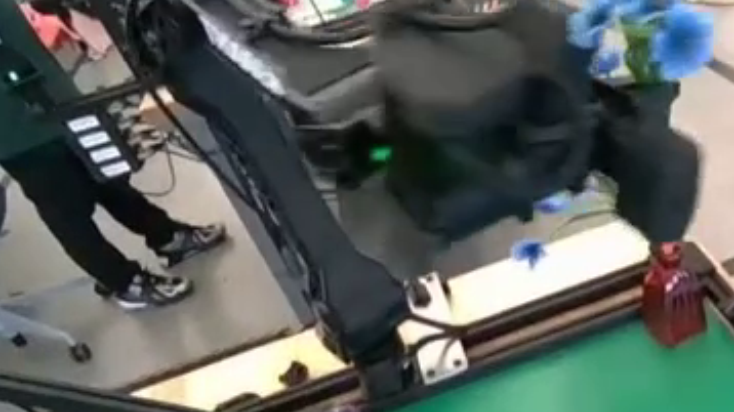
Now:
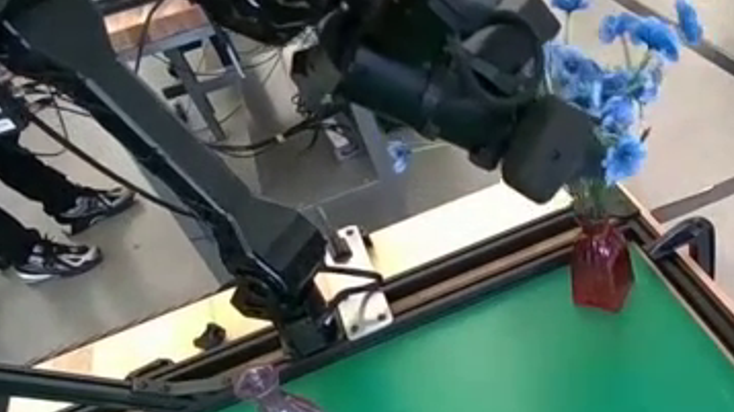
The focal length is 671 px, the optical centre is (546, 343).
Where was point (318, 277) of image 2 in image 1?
[401, 324]
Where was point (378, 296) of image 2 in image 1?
[455, 343]
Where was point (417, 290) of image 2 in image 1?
[492, 337]
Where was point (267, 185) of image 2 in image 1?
[349, 227]
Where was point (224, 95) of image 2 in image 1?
hidden
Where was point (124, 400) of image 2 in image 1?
out of view
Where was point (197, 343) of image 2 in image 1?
[282, 379]
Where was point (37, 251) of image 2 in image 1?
[137, 281]
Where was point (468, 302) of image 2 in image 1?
[540, 351]
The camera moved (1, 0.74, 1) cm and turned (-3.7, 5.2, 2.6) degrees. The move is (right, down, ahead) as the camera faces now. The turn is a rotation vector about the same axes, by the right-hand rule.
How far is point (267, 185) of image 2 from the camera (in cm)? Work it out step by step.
Same point in image 1: (349, 227)
Lens distortion: small
With the camera's turn undone = (349, 227) rotated by (3.7, -5.2, -2.6) degrees = (271, 188)
Disparity in x = 271 − 267 = 4 px, too small to triangulate
Estimated depth ≈ 219.9 cm
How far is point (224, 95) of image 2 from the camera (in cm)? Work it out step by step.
Same point in image 1: hidden, so can't triangulate
Estimated depth ≈ 270.0 cm
